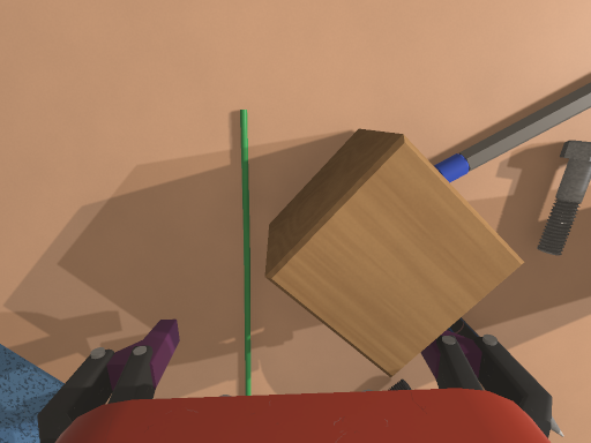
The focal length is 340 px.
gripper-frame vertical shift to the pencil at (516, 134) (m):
up: 0.080
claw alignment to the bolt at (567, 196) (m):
right: 0.119, up: 0.054
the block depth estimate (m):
0.102
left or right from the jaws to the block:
right
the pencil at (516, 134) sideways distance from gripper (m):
right: 0.092
